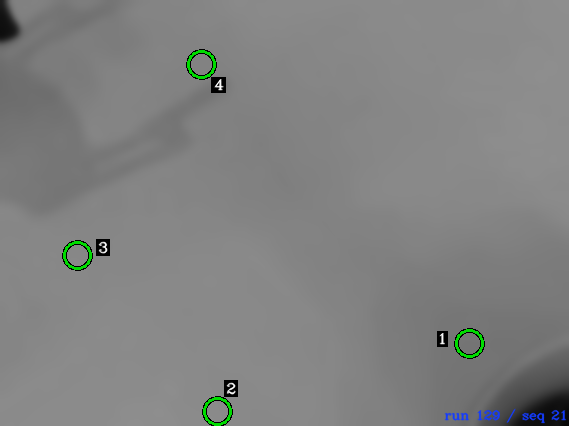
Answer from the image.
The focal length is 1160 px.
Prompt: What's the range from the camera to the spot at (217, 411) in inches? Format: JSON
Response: {"value_in": 14.0}

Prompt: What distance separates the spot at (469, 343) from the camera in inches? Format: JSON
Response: {"value_in": 14.0}

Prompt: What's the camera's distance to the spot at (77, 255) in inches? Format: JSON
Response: {"value_in": 15.8}

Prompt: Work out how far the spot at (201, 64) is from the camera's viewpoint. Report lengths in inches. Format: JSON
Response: {"value_in": 17.6}

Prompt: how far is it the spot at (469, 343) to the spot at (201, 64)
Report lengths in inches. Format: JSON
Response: {"value_in": 6.3}

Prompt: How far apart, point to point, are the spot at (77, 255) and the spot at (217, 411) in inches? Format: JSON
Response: {"value_in": 3.2}

